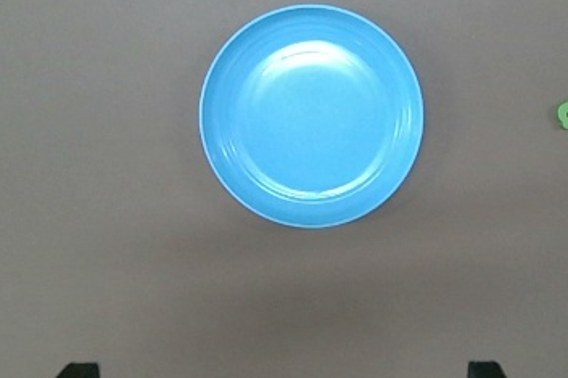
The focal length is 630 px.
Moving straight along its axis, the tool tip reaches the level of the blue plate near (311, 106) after forty-one centimetres.
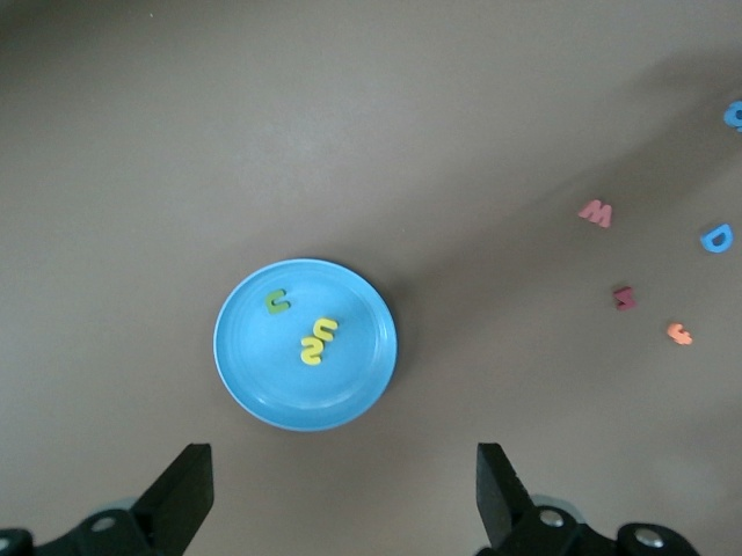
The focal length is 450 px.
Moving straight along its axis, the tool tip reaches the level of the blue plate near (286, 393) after thirty-four centimetres.
